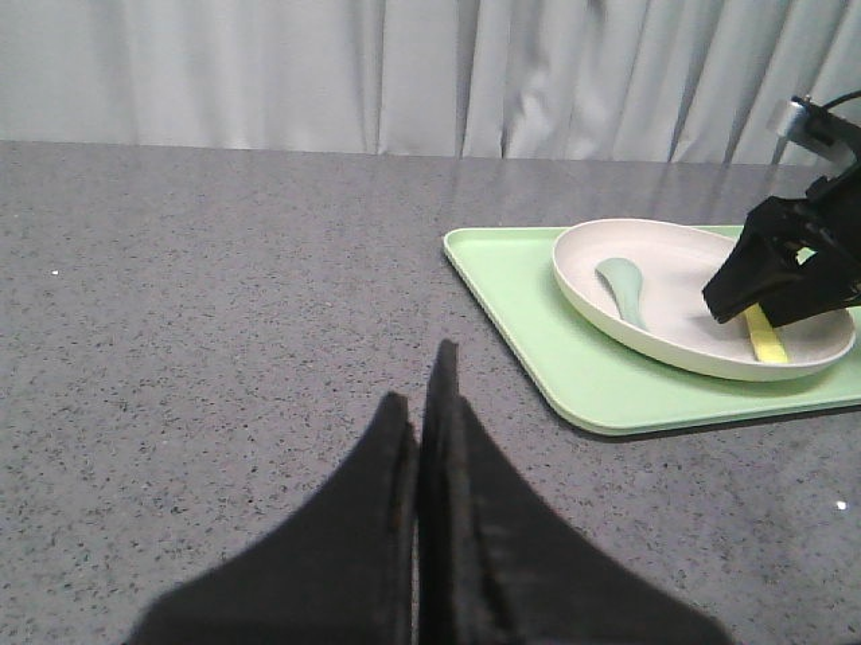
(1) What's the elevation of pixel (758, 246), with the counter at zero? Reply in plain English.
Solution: It's 0.084 meters up.
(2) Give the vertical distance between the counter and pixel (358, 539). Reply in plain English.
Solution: It's 0.191 meters up.
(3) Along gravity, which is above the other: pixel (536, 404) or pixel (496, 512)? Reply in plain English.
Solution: It's pixel (496, 512).
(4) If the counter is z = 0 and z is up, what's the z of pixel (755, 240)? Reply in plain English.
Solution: It's 0.087 meters up.
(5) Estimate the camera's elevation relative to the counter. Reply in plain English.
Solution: It's 0.247 meters up.
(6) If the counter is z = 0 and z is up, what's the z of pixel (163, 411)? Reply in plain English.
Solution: Its height is 0.000 meters.
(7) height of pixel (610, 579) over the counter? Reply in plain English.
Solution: It's 0.195 meters up.
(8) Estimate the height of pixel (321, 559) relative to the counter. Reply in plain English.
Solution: It's 0.193 meters up.
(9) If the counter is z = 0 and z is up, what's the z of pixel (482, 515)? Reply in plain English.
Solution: It's 0.190 meters up.
